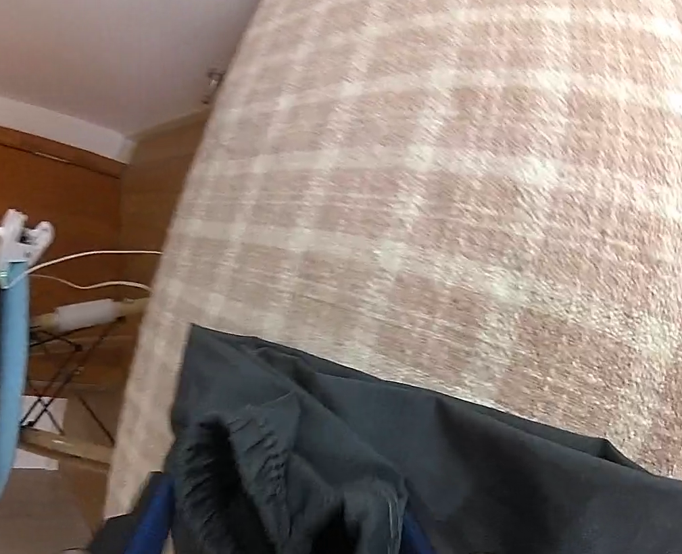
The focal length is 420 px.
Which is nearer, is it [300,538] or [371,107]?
[300,538]

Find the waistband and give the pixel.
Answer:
(242, 463)

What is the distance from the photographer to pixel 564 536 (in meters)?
0.086

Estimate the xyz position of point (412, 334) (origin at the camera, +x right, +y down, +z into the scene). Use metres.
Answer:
(0.024, 0.018, 0.134)

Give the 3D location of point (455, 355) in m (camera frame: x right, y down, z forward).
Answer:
(0.036, 0.023, 0.123)

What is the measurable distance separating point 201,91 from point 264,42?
0.605 meters

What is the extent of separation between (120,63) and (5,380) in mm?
630

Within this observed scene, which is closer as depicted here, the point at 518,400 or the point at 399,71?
the point at 518,400

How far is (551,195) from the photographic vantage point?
11.6cm

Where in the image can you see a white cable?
(94,253)

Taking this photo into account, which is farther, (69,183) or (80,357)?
(69,183)

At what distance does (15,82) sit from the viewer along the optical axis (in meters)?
0.738

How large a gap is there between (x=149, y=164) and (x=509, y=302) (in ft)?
3.765

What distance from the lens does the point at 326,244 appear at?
0.168 metres

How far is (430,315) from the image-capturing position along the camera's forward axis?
0.433ft

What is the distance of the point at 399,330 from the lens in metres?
0.137

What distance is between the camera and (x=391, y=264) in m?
0.146

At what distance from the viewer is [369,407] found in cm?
13.1

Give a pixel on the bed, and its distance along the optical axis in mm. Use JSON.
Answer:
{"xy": [505, 138], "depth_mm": 130}

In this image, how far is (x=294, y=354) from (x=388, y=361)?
0.041 meters

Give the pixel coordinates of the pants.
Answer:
(607, 550)
